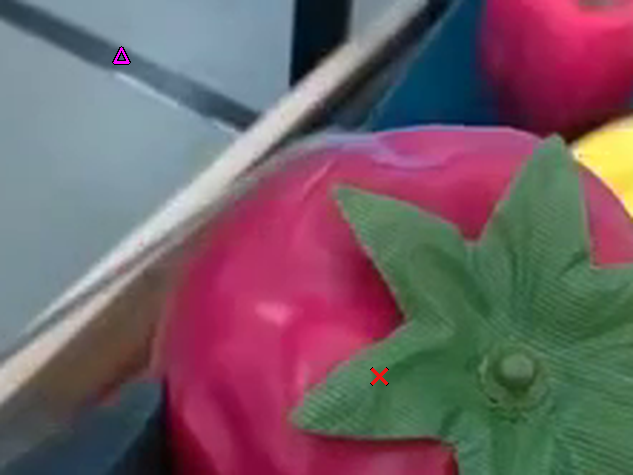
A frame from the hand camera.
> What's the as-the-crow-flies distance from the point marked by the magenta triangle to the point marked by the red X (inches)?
The segment joining the point marked by the magenta triangle and the point marked by the red X has a length of 70.6 inches.
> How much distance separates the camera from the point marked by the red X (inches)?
The point marked by the red X lies at roughly 3.4 inches from the camera.
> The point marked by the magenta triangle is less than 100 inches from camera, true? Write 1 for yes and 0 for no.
1
